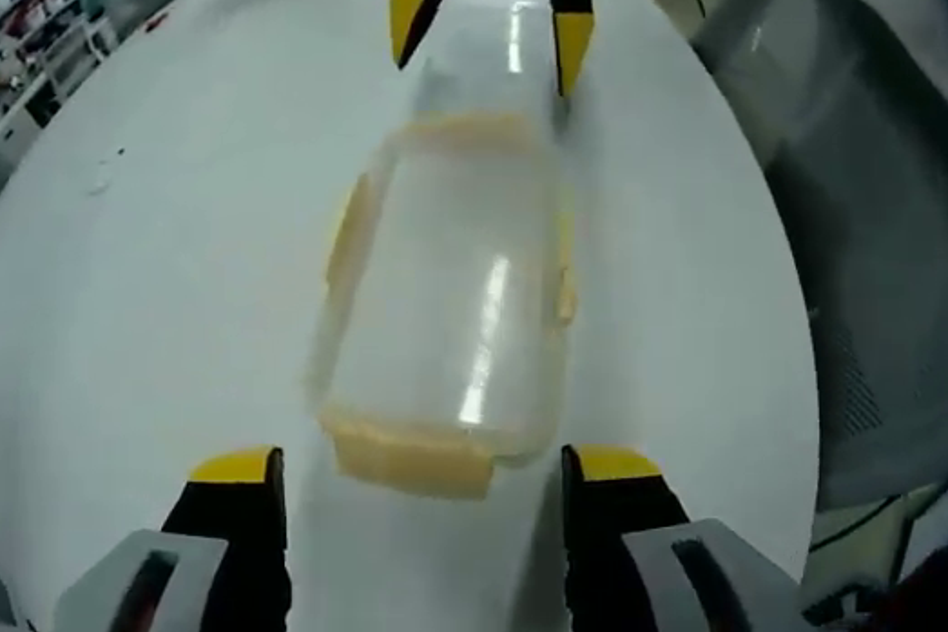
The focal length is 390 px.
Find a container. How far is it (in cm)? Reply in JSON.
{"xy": [437, 368], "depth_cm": 16.4}
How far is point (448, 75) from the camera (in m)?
0.273
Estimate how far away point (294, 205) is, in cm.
22.5
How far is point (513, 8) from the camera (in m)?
0.332
